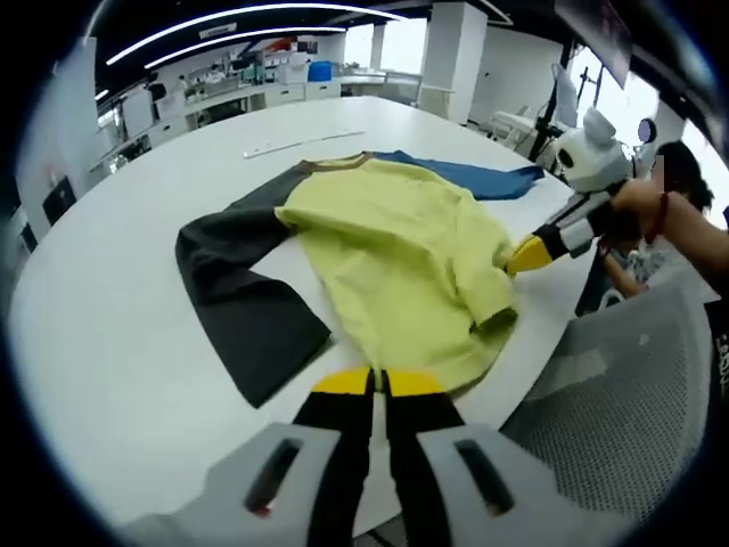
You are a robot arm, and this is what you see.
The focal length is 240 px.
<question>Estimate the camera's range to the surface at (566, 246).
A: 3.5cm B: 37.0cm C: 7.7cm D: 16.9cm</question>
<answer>D: 16.9cm</answer>
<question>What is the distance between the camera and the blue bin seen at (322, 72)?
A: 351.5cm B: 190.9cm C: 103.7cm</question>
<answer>B: 190.9cm</answer>
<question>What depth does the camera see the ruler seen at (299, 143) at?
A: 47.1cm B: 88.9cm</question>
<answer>A: 47.1cm</answer>
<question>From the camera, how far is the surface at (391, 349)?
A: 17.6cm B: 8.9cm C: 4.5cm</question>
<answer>A: 17.6cm</answer>
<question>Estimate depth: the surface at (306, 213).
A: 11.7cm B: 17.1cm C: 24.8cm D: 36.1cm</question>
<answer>C: 24.8cm</answer>
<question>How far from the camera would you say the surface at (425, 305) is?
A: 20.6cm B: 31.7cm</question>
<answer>A: 20.6cm</answer>
